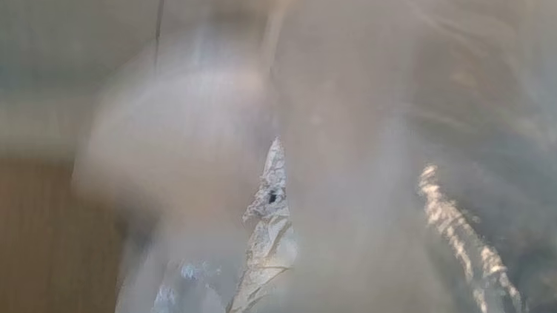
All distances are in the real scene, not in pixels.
the point at <209, 34> / the point at <64, 249> distance:
17.1in.
the point at <247, 54> camera distance:
33.0in.
the point at <147, 157> camera depth:
31.6in.
